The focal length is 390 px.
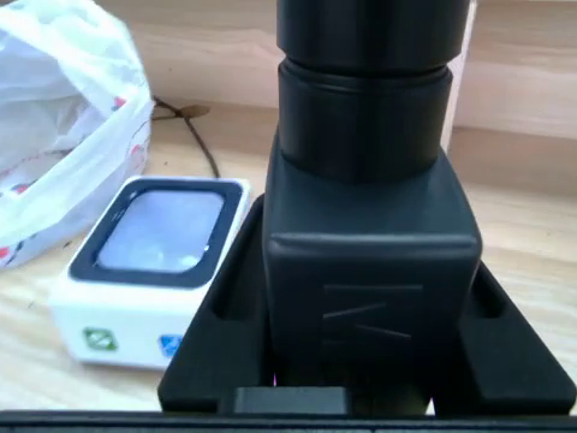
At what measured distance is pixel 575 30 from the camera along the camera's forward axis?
1.234 ft

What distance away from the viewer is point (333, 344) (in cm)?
7.2

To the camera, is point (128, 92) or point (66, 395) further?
point (128, 92)

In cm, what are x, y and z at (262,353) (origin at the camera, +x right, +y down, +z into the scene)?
(-0.5, 2.5, 7.3)

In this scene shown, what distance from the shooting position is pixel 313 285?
64mm

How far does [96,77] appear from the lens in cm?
36.6

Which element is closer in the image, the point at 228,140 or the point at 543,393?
the point at 543,393

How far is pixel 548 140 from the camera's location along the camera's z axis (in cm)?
43.9

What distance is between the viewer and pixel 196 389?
0.218 feet

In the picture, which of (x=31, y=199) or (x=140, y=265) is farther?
(x=31, y=199)

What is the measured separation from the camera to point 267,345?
77 mm

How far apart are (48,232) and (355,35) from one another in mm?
353

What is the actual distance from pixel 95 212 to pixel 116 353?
0.557ft

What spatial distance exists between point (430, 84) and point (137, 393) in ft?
0.80

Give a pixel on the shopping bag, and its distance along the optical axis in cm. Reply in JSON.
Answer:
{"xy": [16, 132], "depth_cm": 51.9}

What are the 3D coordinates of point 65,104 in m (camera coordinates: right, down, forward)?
(-0.294, -0.149, 0.538)

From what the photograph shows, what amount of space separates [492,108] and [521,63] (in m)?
0.06

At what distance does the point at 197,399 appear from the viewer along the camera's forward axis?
0.07 metres
